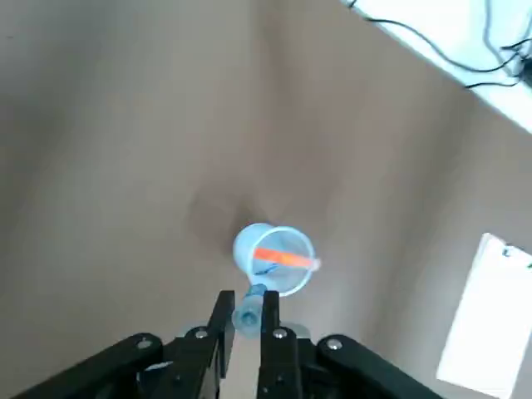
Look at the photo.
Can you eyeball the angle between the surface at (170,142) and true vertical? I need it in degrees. 90
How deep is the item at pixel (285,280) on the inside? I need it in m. 0.09
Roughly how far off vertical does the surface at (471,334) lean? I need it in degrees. 90
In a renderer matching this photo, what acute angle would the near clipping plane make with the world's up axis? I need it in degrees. 71
